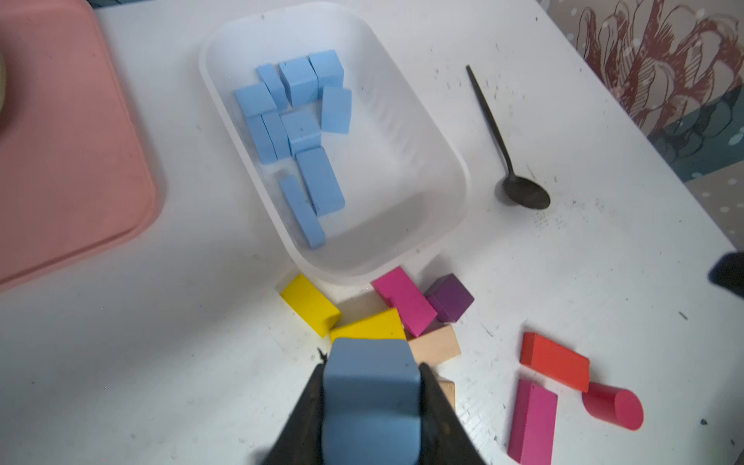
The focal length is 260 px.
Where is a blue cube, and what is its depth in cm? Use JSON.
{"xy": [337, 97], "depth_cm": 26.5}
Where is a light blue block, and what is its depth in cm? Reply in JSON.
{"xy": [316, 170], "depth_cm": 25.3}
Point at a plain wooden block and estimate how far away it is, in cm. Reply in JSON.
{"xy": [435, 347], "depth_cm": 22.7}
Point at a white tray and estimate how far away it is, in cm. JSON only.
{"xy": [401, 171], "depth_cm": 28.8}
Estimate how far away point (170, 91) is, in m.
0.267
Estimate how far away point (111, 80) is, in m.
0.255
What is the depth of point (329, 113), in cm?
26.1
